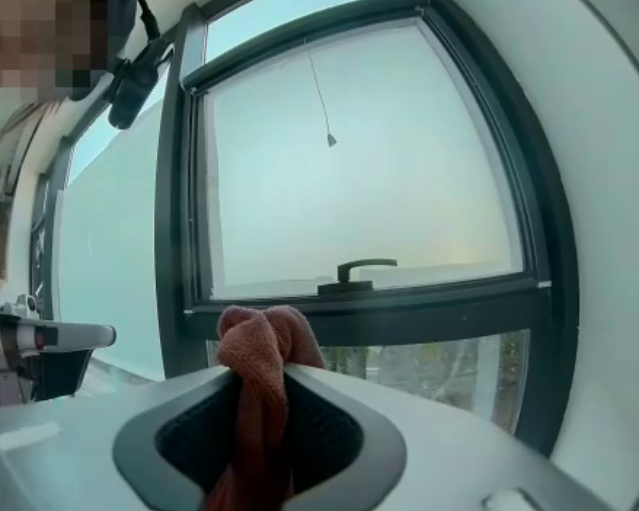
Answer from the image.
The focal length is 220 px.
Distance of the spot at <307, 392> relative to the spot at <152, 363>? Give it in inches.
Approx. 35.9 inches.

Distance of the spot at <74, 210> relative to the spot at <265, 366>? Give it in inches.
Approx. 72.9 inches.

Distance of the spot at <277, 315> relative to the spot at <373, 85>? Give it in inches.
Approx. 26.3 inches.

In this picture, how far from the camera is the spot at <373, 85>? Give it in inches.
Approx. 20.6 inches.

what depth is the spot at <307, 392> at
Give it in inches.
Approx. 3.1 inches.

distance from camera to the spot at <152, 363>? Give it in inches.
Approx. 24.9 inches.

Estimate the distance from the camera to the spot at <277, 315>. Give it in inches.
Approx. 4.0 inches.

